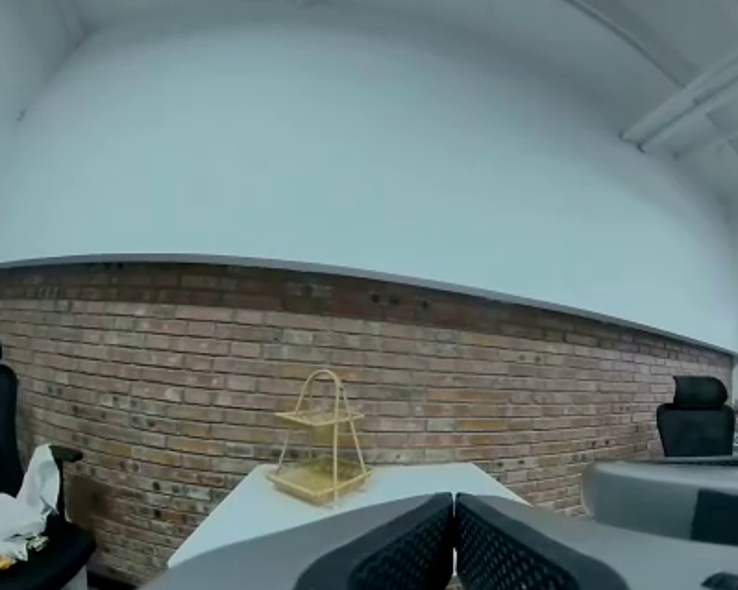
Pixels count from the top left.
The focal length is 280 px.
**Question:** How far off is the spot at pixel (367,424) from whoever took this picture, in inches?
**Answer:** around 37.1 inches

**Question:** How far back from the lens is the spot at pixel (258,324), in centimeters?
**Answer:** around 102.3 centimeters

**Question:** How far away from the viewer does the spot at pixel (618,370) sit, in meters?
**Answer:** around 1.038 meters

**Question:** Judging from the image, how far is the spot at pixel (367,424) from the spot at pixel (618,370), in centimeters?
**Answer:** around 130.3 centimeters

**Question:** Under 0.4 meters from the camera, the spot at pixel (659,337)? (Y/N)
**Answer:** N

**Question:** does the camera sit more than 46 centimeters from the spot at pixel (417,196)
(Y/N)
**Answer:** Y

